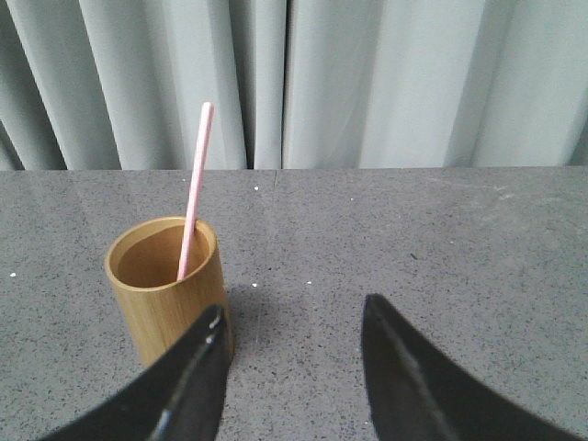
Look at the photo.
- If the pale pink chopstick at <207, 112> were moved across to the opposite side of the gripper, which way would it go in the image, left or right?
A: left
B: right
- B
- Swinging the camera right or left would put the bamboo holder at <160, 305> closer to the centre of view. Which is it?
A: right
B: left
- B
